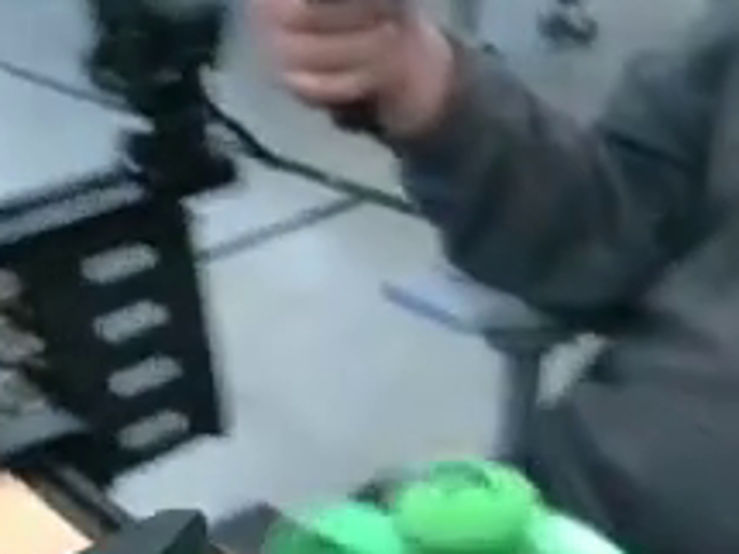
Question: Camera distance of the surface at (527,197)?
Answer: Roughly 76.1 cm.

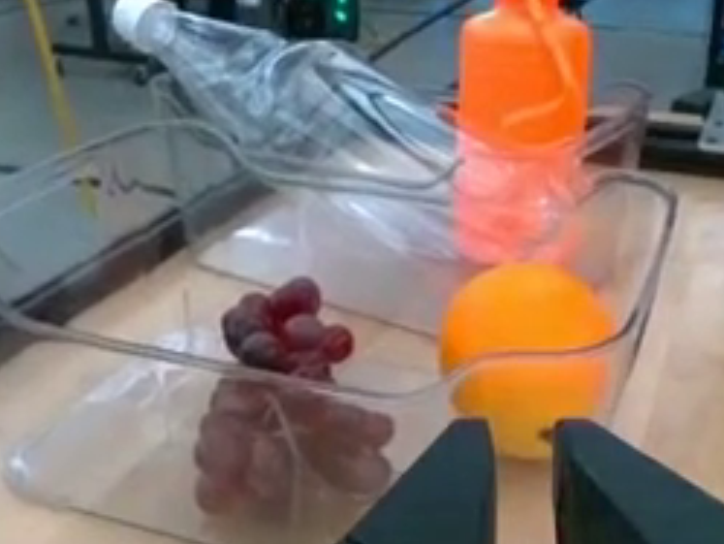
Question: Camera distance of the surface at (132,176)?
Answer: Roughly 47.8 cm.

